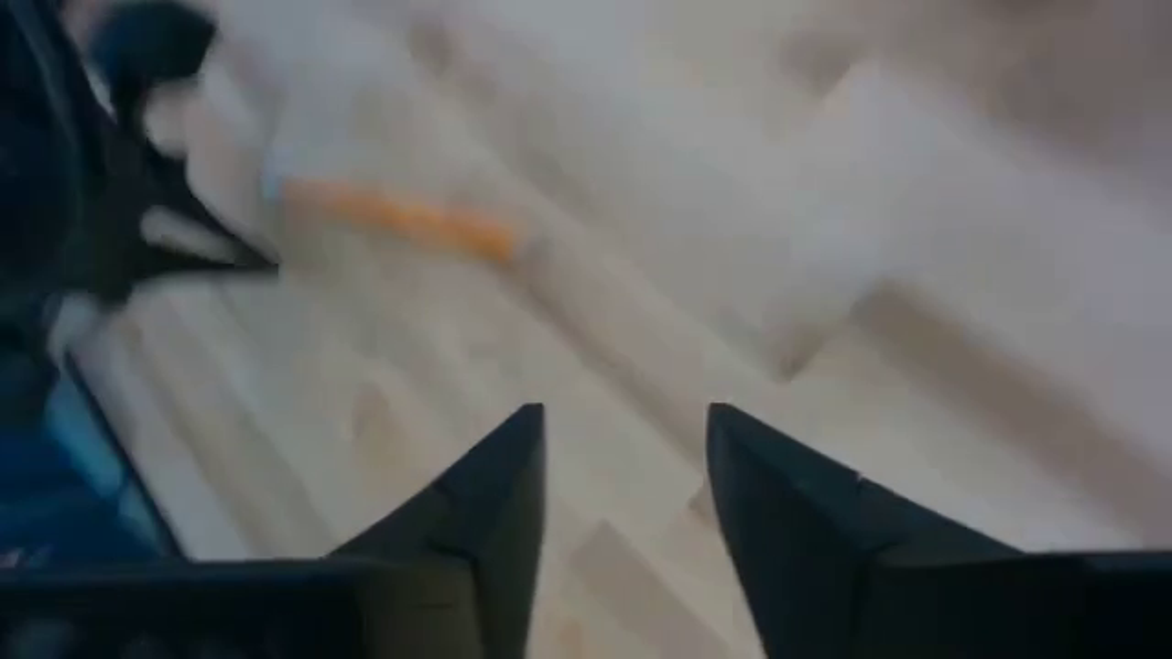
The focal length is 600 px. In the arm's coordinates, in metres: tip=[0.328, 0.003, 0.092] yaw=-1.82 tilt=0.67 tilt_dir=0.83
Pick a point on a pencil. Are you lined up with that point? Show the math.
Pencil: pixel (405, 216)
Going straight down, the gripper lands at: (795, 368)
Offset right in the picture: about -0.177 m
Offset up in the picture: about 0.058 m
Picture right, in the arm's axes = (cos(yaw), sin(yaw)) = (cos(-1.82), sin(-1.82)) = (-0.247, -0.969)
Picture up, in the arm's axes = (-sin(yaw), cos(yaw)) = (0.969, -0.247)
Move = offset right * picture right + offset up * picture up = -0.177 * (-0.247, -0.969) + 0.058 * (0.969, -0.247) = (0.100, 0.157) m
Target = tip + move = (0.328, 0.003) + (0.100, 0.157) = (0.428, 0.160) m
Length of the move = sqrt(0.100^2 + 0.157^2) = 0.186 m
Lined up (within 0.02 m)? 0.186 >= 0.02, so no
